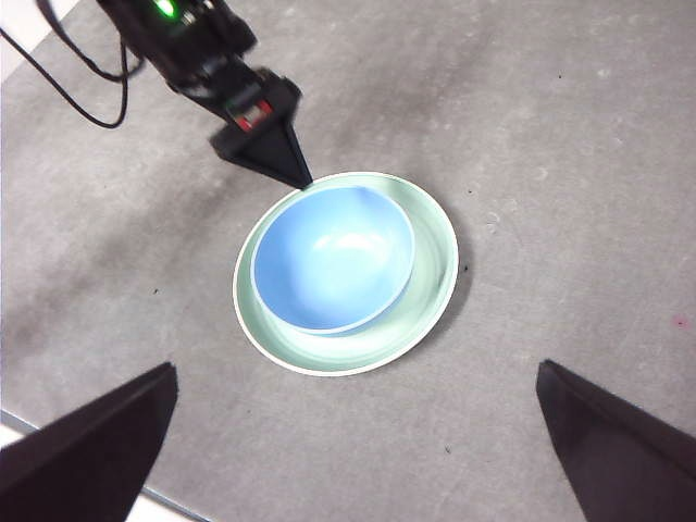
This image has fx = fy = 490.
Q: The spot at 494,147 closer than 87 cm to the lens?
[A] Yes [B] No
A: [A]
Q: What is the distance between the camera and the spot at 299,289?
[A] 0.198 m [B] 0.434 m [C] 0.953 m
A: [B]
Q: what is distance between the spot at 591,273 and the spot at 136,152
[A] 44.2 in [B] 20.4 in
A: [B]
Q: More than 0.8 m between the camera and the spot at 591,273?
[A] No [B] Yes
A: [A]
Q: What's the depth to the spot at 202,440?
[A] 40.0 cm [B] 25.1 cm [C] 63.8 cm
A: [A]
